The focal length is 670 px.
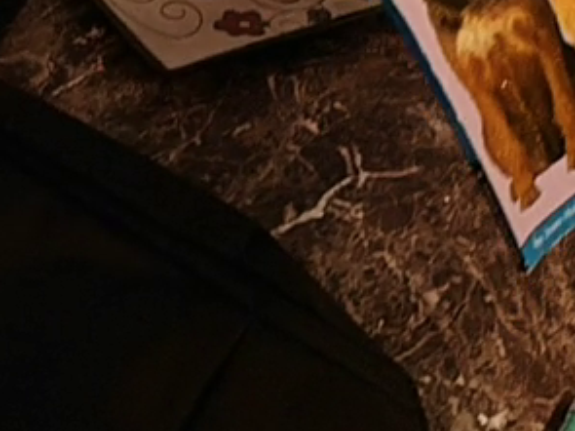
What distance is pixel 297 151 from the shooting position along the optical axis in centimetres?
42.5

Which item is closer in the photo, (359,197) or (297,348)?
(297,348)

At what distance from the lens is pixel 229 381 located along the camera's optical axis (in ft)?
0.92

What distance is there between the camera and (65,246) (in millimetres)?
287

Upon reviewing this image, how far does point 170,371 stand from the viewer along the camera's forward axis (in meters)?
0.27

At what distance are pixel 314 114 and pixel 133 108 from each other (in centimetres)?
11.9

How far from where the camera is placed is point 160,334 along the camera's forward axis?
282 mm

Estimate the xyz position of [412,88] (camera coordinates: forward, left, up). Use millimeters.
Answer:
(487, -93, 94)

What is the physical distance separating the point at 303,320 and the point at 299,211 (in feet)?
0.34

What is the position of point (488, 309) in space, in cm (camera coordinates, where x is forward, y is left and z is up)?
(38.9, -12.2, -5.3)

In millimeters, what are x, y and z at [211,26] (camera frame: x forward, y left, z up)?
(461, 51, 135)

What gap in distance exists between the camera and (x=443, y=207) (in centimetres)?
42.6

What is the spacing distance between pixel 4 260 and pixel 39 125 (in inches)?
2.92

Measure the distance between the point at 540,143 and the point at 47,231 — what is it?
208 mm

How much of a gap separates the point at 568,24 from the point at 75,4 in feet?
1.21

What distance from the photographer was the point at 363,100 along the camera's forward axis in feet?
1.53

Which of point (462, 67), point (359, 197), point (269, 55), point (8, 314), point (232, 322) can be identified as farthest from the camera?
point (269, 55)

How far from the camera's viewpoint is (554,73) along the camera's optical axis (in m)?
0.21

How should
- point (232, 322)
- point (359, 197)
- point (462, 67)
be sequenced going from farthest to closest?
point (359, 197) > point (232, 322) > point (462, 67)

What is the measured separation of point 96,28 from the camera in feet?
1.49

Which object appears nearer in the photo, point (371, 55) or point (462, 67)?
point (462, 67)

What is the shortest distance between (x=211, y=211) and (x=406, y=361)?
0.441ft

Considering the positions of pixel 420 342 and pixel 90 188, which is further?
pixel 420 342
